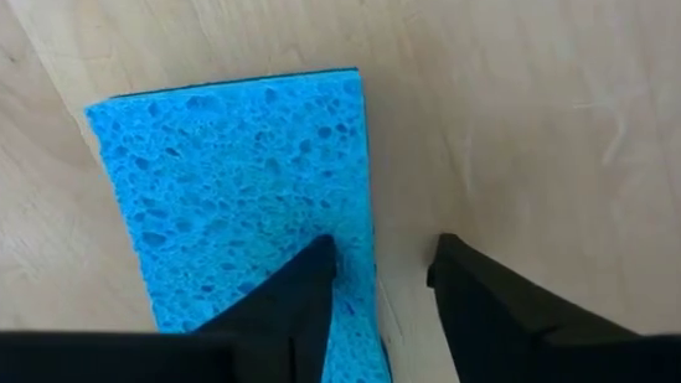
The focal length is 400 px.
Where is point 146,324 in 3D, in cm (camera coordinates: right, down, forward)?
(-5.4, 3.7, 11.2)

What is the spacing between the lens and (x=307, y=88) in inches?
3.23

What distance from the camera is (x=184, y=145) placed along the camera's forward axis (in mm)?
85

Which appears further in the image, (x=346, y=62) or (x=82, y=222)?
(x=82, y=222)

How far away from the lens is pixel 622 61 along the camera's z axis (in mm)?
76

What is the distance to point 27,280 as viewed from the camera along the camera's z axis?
11.1 centimetres

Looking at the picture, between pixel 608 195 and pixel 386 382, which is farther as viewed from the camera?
pixel 386 382

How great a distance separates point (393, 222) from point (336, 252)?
0.051 feet

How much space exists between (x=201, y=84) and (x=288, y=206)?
0.032 meters

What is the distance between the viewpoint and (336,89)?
8.2cm

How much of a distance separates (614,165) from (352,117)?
0.182 feet

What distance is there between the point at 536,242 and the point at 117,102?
0.097m

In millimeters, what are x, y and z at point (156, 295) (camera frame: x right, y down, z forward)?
(-46, 26, 100)

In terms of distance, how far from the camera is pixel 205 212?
9.1 centimetres

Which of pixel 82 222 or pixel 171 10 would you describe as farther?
pixel 82 222

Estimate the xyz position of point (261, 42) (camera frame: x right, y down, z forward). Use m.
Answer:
(-0.017, -0.031, 0.083)

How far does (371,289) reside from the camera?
100mm

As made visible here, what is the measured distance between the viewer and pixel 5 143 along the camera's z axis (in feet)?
0.320

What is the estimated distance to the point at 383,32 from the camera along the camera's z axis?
7.9 cm

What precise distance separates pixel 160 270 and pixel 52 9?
6.3 centimetres

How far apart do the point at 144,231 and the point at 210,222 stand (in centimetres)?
1.6
